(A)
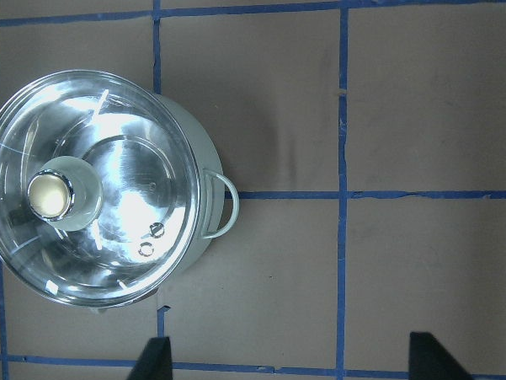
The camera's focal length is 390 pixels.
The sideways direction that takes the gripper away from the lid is right.
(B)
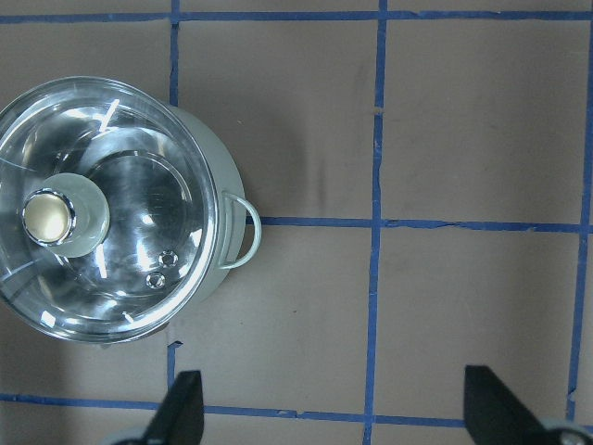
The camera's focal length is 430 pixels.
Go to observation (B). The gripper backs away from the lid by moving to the right.
